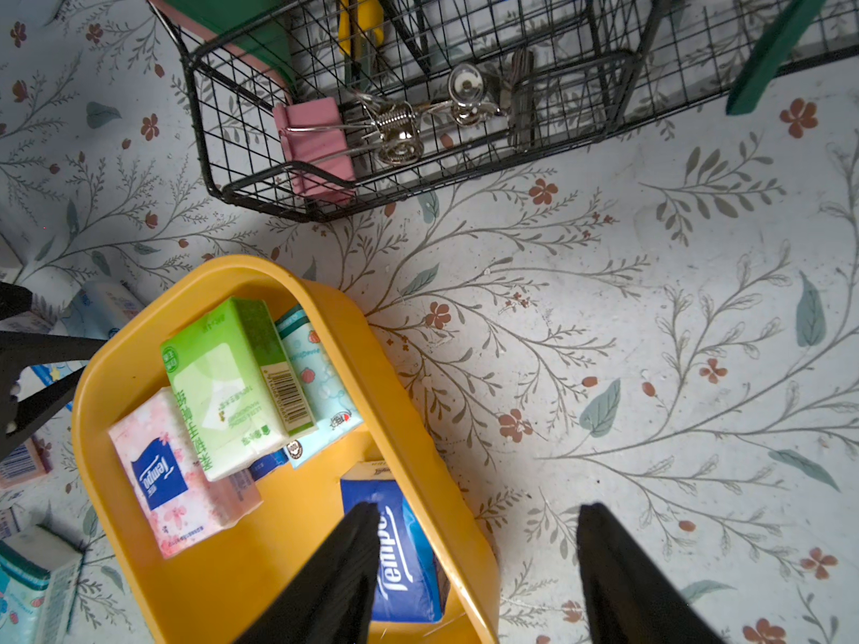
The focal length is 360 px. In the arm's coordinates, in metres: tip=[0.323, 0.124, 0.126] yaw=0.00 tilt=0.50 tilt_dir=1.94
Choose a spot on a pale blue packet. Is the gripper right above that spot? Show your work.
Pale blue packet: at (335, 412)
Going straight down, the gripper lands at: (525, 406)
Error right in the image ≈ -0.105 m
Error up in the image ≈ 0.000 m
Image right, in the arm's axes = (cos(yaw), sin(yaw)) = (cos(0.00), sin(0.00)) = (1.000, 0.000)
Image up, in the arm's axes = (-sin(yaw), cos(yaw)) = (0.000, 1.000)
Move = error right × image right + error up × image up = -0.105 × (1.000, 0.000) + 0.000 × (0.000, 1.000) = (-0.105, 0.000) m
Target = tip + move = (0.323, 0.124) + (-0.105, 0.000) = (0.218, 0.124) m
Distance to move = √((-0.105)² + 0.000²) = 0.105 m
Lined up (within 0.02 m)? 0.105 ≥ 0.02, so no
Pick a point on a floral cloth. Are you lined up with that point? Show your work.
Floral cloth: at (693, 323)
Going straight down, the gripper lands at: (525, 406)
Error right in the image ≈ 0.092 m
Error up in the image ≈ 0.048 m
Image right, in the arm's axes = (cos(yaw), sin(yaw)) = (cos(0.00), sin(0.00)) = (1.000, 0.000)
Image up, in the arm's axes = (-sin(yaw), cos(yaw)) = (0.000, 1.000)
Move = error right × image right + error up × image up = 0.092 × (1.000, 0.000) + 0.048 × (0.000, 1.000) = (0.092, 0.048) m
Target = tip + move = (0.323, 0.124) + (0.092, 0.048) = (0.415, 0.172) m
Distance to move = √(0.092² + 0.048²) = 0.104 m
Lined up (within 0.02 m)? 0.104 ≥ 0.02, so no
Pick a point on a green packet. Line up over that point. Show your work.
Green packet: at (242, 403)
Going straight down, the gripper lands at: (525, 406)
Error right in the image ≈ -0.135 m
Error up in the image ≈ 0.010 m
Image right, in the arm's axes = (cos(yaw), sin(yaw)) = (cos(0.00), sin(0.00)) = (1.000, 0.000)
Image up, in the arm's axes = (-sin(yaw), cos(yaw)) = (0.000, 1.000)
Move = error right × image right + error up × image up = -0.135 × (1.000, 0.000) + 0.010 × (0.000, 1.000) = (-0.135, 0.010) m
Target = tip + move = (0.323, 0.124) + (-0.135, 0.010) = (0.188, 0.134) m
Distance to move = √((-0.135)² + 0.010²) = 0.135 m
Lined up already (within 0.02 m)? 0.135 ≥ 0.02, so no
